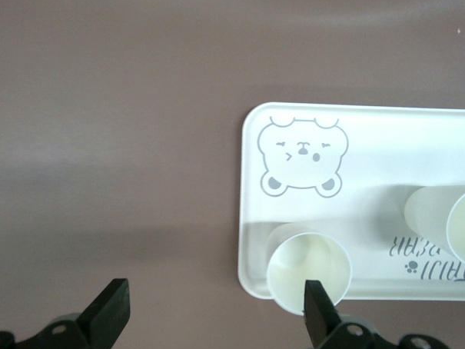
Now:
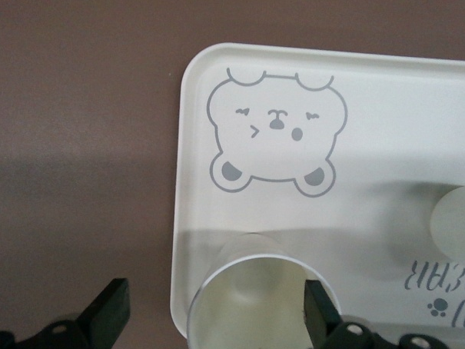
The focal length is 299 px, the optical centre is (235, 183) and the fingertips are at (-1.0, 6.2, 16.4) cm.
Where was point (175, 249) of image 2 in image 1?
[241, 235]
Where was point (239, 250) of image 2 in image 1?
[283, 235]
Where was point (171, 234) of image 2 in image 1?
[237, 226]
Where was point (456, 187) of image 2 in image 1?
[420, 187]
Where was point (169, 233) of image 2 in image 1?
[235, 225]
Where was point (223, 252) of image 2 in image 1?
[272, 236]
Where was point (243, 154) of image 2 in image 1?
[281, 171]
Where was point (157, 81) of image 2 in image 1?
[223, 126]
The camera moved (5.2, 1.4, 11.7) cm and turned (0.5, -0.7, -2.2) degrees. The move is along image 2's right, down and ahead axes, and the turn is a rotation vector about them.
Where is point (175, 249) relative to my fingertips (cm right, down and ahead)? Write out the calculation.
In image 1: (241, 235)
Lens distortion: small
With the camera's turn undone = (241, 235) rotated by (-0.5, 0.7, 2.2) degrees = (243, 238)
Shift in x = 243 − 175 = 68 px
Pixels from centre = 243 − 235 = 8 px
Depth = (focal length × move right − pixels from centre × move ahead) / shift = (299 × 5.2 − 8 × 11.7) / 68 = (1554.8 − 93.6) / 68 = 1461.2 / 68 = 21.5 cm
Right of the camera = (x − centre x) × depth / focal length = (175 − 235) × 21.5 / 299 = -4.3 cm
Down from the camera = (y − centre y) × depth / focal length = (249 − 183) × 21.5 / 299 = 4.7 cm
Offset = (right, down, depth) − fingertips = (-4.3, 4.7, 21.5) − (-1.0, 6.2, 16.4) = (-3.3, -1.5, 5.1) cm
Between the fingers? no
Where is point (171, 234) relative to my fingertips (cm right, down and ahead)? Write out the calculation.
In image 1: (237, 226)
Lens distortion: small
With the camera's turn undone = (237, 226) rotated by (-0.5, 0.7, 2.2) degrees = (239, 229)
Shift in x = 239 − 171 = 68 px
Pixels from centre = 239 − 235 = 4 px
Depth = (focal length × move right − pixels from centre × move ahead) / shift = (299 × 5.2 − 4 × 11.7) / 68 = (1554.8 − 46.8) / 68 = 1508 / 68 = 22.2 cm
Right of the camera = (x − centre x) × depth / focal length = (171 − 235) × 22.2 / 299 = -4.8 cm
Down from the camera = (y − centre y) × depth / focal length = (234 − 183) × 22.2 / 299 = 3.8 cm
Offset = (right, down, depth) − fingertips = (-4.8, 3.8, 22.2) − (-1.0, 6.2, 16.4) = (-3.8, -2.4, 5.8) cm
Between the fingers? no
